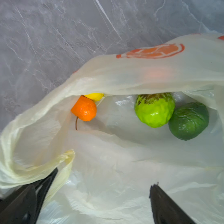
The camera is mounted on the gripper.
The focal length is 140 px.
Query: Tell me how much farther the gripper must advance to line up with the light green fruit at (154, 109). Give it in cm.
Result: About 16.6 cm.
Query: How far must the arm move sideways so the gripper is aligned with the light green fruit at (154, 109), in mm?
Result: 113 mm right.
